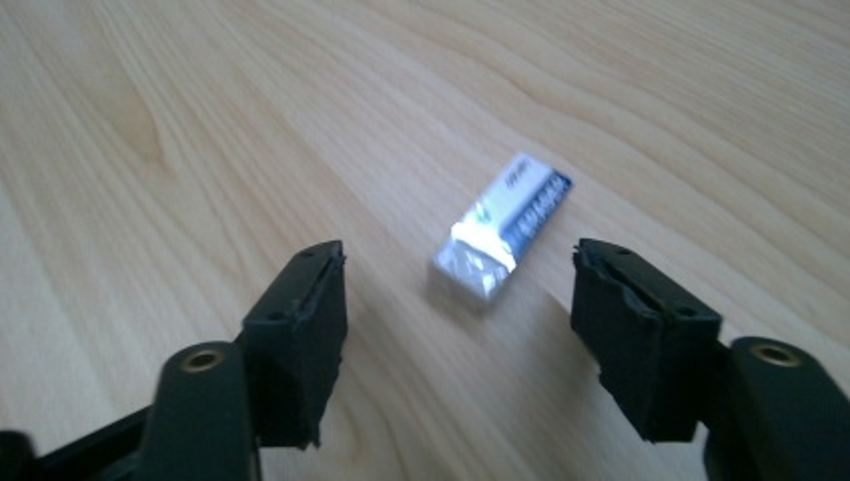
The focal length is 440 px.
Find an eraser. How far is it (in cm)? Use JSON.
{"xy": [480, 255], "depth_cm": 10.4}
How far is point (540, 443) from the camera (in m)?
0.094
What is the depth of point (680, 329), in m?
0.063
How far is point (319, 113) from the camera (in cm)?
14.3
